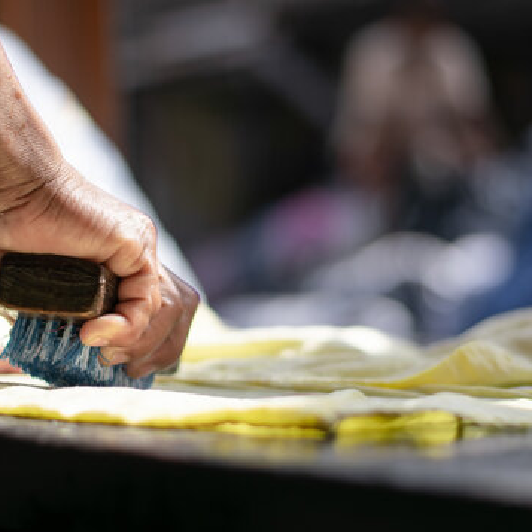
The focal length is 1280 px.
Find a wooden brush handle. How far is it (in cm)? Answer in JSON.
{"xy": [55, 286], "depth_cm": 55.9}
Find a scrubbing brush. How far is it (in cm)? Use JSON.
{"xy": [58, 319], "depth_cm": 57.6}
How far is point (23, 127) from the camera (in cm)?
54.4
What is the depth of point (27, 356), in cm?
58.2
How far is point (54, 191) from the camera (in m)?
0.547
